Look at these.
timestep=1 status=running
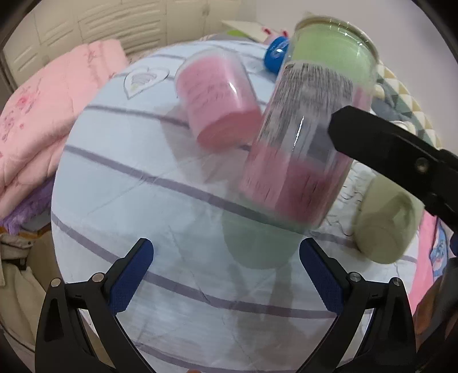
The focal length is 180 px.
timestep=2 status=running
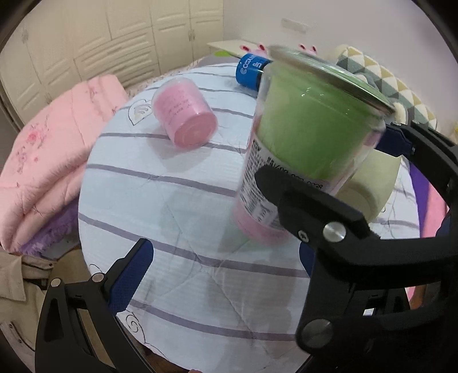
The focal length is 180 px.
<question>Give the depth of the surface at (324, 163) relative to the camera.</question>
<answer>It's 6.6 cm away.</answer>
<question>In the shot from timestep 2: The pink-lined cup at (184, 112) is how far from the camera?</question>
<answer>Looks like 16.1 cm.</answer>
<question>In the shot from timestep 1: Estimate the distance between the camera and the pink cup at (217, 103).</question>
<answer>It's about 10.4 cm away.</answer>
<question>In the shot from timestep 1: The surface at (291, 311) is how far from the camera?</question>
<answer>Roughly 10.2 cm.</answer>
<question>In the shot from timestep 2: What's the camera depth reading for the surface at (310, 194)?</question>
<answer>5.4 cm.</answer>
